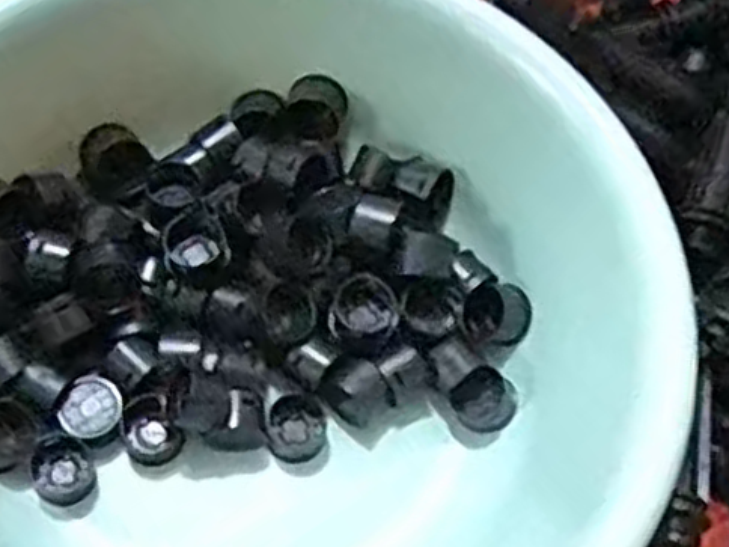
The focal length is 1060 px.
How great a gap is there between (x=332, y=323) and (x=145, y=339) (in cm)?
7.7

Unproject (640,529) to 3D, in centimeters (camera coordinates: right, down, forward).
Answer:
(8.6, 8.2, 34.4)

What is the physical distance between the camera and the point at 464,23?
442 millimetres

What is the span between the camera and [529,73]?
437 millimetres

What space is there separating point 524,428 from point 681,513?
0.236 ft

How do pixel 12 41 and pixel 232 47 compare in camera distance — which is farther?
pixel 232 47

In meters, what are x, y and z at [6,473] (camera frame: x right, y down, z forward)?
(-0.145, 0.081, 0.411)

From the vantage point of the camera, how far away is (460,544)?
0.402 meters

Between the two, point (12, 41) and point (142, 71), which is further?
point (142, 71)

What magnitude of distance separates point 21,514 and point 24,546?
1.3 cm

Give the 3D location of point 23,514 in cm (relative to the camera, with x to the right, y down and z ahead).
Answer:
(-13.7, 9.6, 40.7)

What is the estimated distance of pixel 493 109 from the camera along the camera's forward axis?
0.452 metres

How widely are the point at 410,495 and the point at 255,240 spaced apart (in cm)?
12.2

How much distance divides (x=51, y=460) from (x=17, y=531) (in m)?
0.031

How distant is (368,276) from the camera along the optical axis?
43.9 centimetres

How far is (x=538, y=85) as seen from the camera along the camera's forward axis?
17.18 inches

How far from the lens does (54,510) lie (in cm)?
41.0

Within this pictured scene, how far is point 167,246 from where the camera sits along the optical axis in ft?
1.415

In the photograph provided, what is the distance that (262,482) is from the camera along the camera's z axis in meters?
0.426

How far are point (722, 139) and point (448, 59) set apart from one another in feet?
0.378
